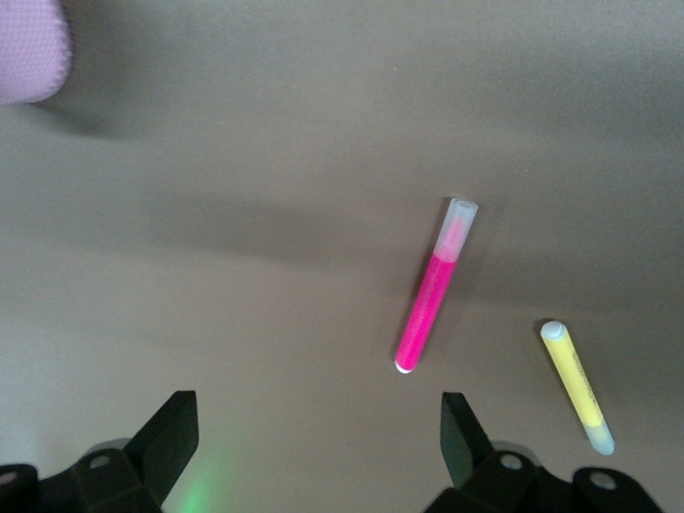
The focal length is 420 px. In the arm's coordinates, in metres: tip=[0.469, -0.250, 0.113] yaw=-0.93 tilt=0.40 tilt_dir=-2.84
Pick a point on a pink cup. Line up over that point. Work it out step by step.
Pink cup: at (30, 47)
Spot straight below the gripper: (355, 271)
Error right in the image: about -0.171 m
Error up in the image: about 0.135 m
Image right, in the arm's axes = (cos(yaw), sin(yaw)) = (cos(-0.93), sin(-0.93)) = (0.598, -0.802)
Image up, in the arm's axes = (-sin(yaw), cos(yaw)) = (0.802, 0.598)
Move = error right * image right + error up * image up = -0.171 * (0.598, -0.802) + 0.135 * (0.802, 0.598) = (0.006, 0.218) m
Target = tip + move = (0.469, -0.250) + (0.006, 0.218) = (0.475, -0.032) m
Length of the move = sqrt(0.006^2 + 0.218^2) = 0.218 m
Lined up already (within 0.02 m)? 0.218 >= 0.02, so no
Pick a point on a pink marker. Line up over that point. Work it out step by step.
Pink marker: at (434, 292)
Spot straight below the gripper: (355, 271)
Error right in the image: about 0.051 m
Error up in the image: about -0.007 m
Image right, in the arm's axes = (cos(yaw), sin(yaw)) = (cos(-0.93), sin(-0.93)) = (0.598, -0.802)
Image up, in the arm's axes = (-sin(yaw), cos(yaw)) = (0.802, 0.598)
Move = error right * image right + error up * image up = 0.051 * (0.598, -0.802) + (-0.007) * (0.802, 0.598) = (0.025, -0.045) m
Target = tip + move = (0.469, -0.250) + (0.025, -0.045) = (0.494, -0.295) m
Length of the move = sqrt(0.025^2 + (-0.045)^2) = 0.051 m
Lined up already (within 0.02 m)? 0.051 >= 0.02, so no
